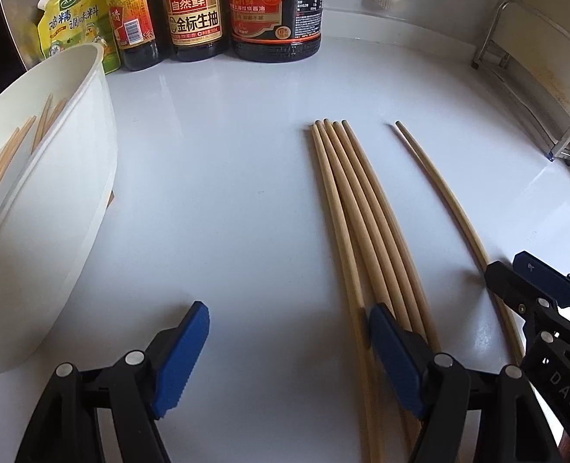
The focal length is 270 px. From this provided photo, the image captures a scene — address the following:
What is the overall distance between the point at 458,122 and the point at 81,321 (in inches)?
13.51

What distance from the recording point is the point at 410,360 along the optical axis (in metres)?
0.073

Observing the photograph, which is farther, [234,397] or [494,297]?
[494,297]

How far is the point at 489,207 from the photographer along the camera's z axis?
158mm

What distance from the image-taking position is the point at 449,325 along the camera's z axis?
118mm

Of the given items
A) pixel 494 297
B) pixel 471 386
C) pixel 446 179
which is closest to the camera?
pixel 471 386

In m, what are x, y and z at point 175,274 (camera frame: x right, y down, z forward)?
(-0.057, 0.022, 0.129)

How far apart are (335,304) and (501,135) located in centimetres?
27.3

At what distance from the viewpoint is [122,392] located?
55 mm

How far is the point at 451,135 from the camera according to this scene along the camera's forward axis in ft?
0.637

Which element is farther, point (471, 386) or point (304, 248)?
point (304, 248)

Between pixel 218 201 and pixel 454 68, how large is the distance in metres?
0.387

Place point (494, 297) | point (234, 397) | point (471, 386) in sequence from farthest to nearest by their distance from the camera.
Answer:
point (494, 297) → point (234, 397) → point (471, 386)

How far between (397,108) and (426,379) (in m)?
0.218

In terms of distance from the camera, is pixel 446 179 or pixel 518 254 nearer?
pixel 518 254

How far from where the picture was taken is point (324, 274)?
0.434 ft

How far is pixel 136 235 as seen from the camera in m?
0.139

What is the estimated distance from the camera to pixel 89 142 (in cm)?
10.2

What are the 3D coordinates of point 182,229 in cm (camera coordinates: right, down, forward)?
(-5.7, -0.1, 14.2)

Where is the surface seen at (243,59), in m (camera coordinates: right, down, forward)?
(-0.046, -0.187, 0.242)

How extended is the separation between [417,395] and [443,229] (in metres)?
0.116

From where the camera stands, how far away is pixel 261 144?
17.5 cm

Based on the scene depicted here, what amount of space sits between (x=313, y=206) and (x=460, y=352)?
0.120m
